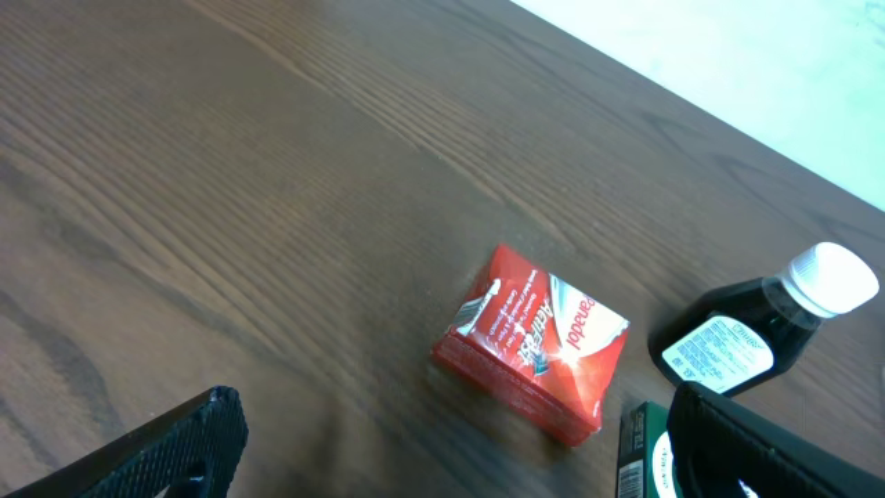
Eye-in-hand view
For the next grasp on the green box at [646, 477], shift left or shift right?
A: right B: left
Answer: A: right
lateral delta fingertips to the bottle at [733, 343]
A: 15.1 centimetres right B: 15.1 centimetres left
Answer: A: 15.1 centimetres right
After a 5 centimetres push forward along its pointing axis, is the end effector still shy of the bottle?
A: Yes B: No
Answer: A: Yes
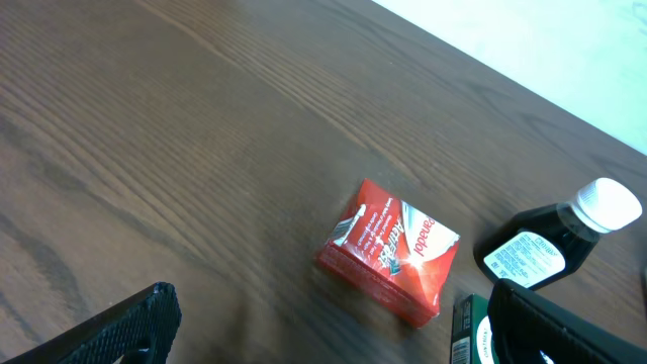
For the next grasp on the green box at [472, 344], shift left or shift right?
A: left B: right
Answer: B: right
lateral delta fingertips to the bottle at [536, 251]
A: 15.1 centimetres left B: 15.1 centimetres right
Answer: B: 15.1 centimetres right
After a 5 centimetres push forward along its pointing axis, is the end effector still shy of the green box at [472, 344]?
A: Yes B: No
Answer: A: Yes
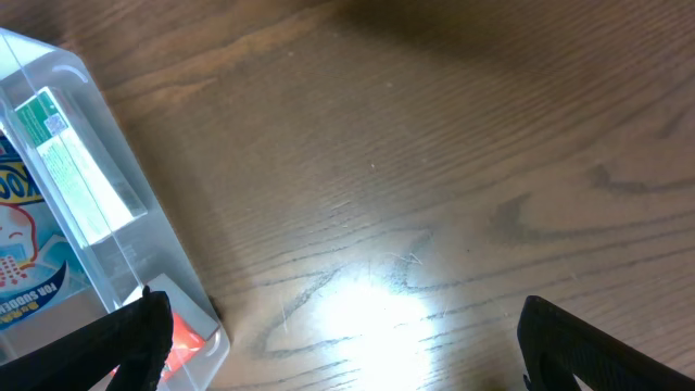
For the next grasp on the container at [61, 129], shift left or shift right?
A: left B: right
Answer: A: left
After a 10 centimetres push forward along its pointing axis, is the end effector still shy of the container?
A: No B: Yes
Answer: B: Yes
